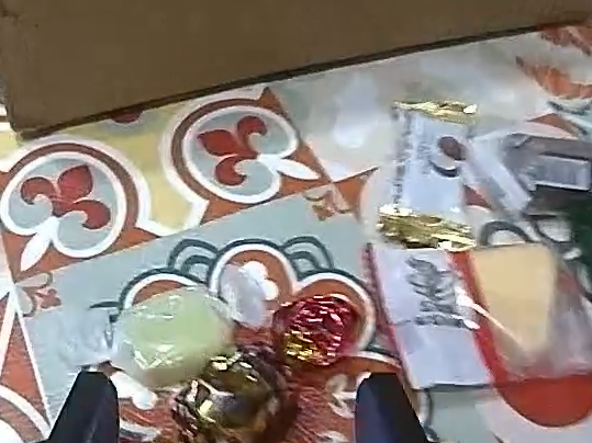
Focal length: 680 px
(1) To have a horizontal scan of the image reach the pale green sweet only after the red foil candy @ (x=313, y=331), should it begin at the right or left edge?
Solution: right
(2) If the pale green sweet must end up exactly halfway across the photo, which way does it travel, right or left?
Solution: right
